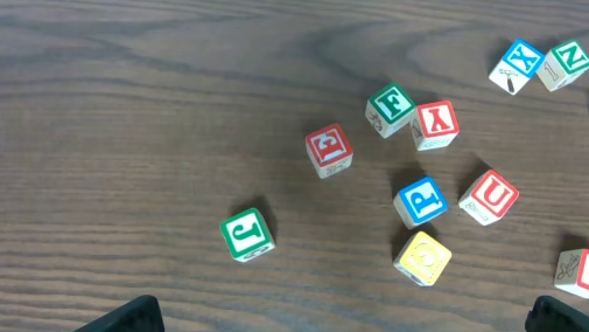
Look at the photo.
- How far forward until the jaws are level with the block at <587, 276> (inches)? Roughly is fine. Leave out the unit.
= 6
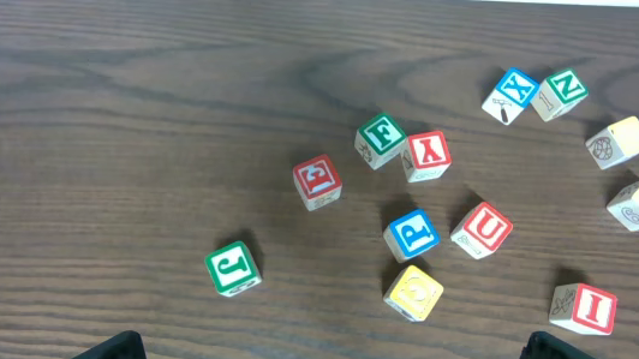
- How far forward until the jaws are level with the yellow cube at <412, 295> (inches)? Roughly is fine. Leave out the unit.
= 6
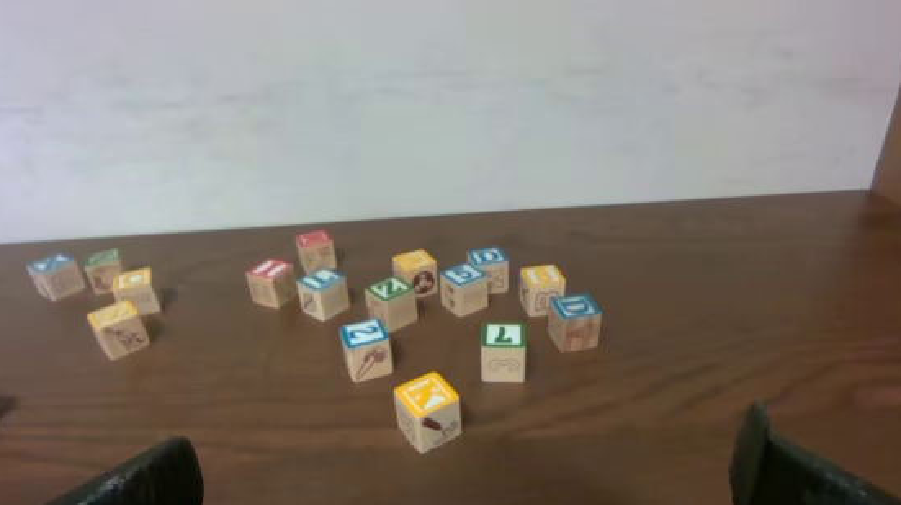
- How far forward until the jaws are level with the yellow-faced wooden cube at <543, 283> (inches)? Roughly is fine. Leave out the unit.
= 13
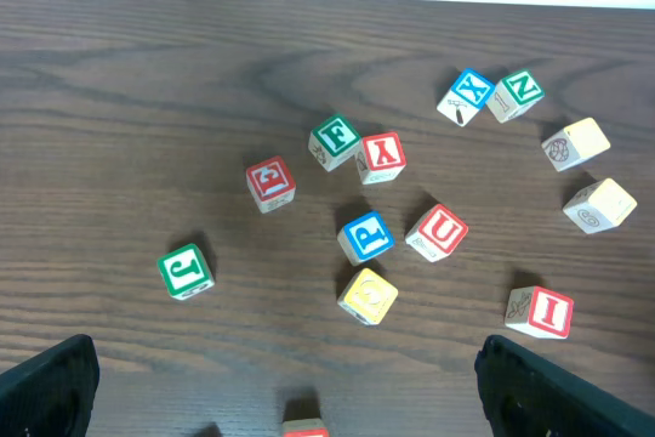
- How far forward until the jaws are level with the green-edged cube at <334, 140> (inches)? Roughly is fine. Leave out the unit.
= 9
